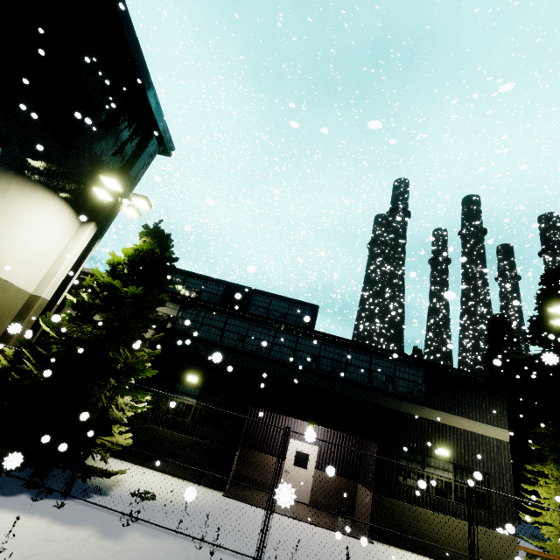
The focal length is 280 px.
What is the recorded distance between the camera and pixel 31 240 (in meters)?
10.7

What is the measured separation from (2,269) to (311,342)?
12.9 m

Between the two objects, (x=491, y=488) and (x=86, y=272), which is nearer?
(x=491, y=488)

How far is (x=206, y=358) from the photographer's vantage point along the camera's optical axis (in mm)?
13898

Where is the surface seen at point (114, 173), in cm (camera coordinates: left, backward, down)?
(827, -1396, -530)

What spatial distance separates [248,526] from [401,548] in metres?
6.81

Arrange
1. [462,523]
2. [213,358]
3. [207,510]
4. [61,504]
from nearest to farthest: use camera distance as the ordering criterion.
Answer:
[213,358] < [61,504] < [207,510] < [462,523]

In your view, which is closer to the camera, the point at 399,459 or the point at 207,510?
the point at 207,510

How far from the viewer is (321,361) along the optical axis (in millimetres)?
14242

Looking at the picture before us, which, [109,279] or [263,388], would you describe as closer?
[109,279]

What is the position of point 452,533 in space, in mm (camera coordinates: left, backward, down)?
(-7045, -11414, 10326)

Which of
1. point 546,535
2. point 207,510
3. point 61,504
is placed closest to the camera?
point 61,504

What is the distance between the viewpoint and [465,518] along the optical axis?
38.2 feet

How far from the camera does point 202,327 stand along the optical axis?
1470 cm

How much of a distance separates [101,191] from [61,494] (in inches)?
423

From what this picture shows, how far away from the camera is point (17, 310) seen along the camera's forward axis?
1084 cm

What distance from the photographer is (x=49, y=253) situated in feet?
38.0

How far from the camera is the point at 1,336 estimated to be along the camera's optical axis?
34.4 ft

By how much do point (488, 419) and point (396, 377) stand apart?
4.47 m

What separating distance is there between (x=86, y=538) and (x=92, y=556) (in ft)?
2.24

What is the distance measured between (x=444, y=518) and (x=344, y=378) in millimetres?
6583

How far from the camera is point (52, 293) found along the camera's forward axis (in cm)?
1160

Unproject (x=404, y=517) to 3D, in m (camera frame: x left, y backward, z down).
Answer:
(-5.15, -11.56, 9.81)
